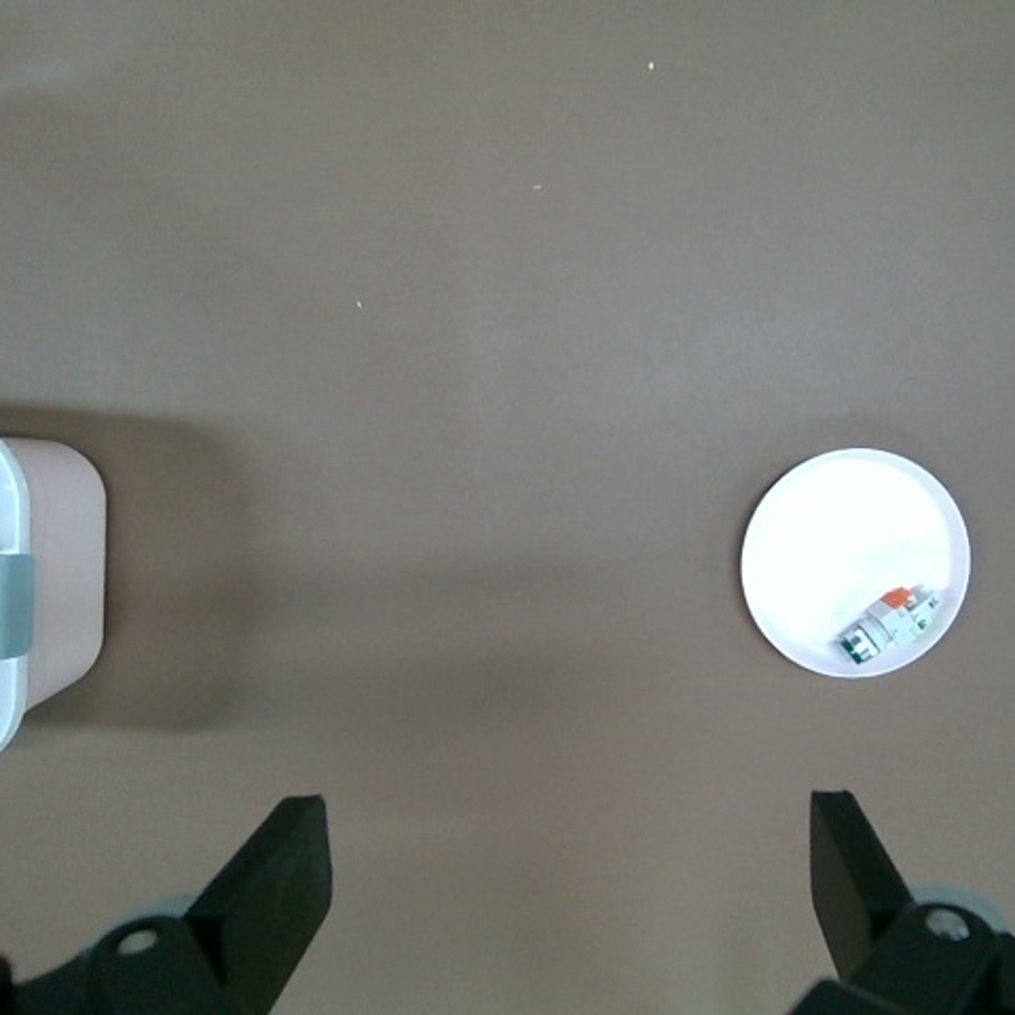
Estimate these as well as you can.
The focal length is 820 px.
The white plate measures 7 inches across.
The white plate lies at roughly 26 inches from the camera.
